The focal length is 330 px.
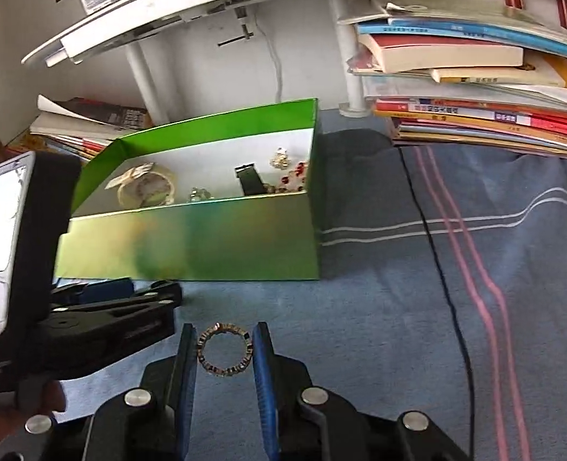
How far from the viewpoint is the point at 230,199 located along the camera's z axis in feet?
0.666

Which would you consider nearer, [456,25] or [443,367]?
[443,367]

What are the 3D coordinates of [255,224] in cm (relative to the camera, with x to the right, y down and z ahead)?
(-1.8, -0.4, 21.2)

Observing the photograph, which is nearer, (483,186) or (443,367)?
(443,367)

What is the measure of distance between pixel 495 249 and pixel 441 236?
0.048 m

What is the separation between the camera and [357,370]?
6.95 inches

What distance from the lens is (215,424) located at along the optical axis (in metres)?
0.161

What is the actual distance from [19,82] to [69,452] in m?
0.784

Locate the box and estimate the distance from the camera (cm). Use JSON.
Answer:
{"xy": [199, 243], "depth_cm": 23.0}

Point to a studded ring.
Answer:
(224, 357)

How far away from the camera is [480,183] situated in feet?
0.950

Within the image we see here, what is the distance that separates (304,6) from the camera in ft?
1.508

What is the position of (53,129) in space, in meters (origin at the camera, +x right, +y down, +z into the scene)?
(-0.365, -0.174, 0.431)

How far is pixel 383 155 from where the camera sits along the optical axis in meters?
0.357

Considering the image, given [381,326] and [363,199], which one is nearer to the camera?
[381,326]

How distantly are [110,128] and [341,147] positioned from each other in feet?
1.231

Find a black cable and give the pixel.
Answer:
(445, 288)

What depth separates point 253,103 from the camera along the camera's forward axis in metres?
0.591

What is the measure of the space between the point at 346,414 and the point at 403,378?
0.379 feet

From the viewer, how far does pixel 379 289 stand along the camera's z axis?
22.1cm
